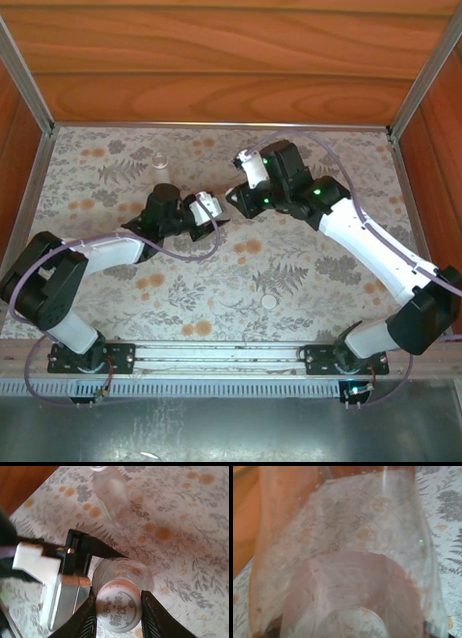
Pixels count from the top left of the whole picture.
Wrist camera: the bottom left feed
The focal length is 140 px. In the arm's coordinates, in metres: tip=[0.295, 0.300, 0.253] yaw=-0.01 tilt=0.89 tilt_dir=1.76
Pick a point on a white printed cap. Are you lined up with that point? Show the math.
White printed cap: at (116, 603)
Spot straight below the gripper: (142, 607)
Error right in the picture: about 0.003 m
Error up in the picture: about -0.003 m
Picture right, in the arm's axes = (cos(yaw), sin(yaw)) = (cos(-0.01), sin(-0.01)) = (1.000, -0.010)
Picture up, in the arm's axes = (-sin(yaw), cos(yaw)) = (0.010, 1.000)
Move = error right * picture right + error up * picture up = 0.003 * (1.000, -0.010) + (-0.003) * (0.010, 1.000) = (0.003, -0.003) m
Goal = tip + move = (0.295, 0.300) + (0.003, -0.003) = (0.298, 0.297) m
Distance to move = sqrt(0.003^2 + (-0.003)^2) = 0.004 m
Lined up (within 0.02 m)? 0.004 < 0.02, so yes
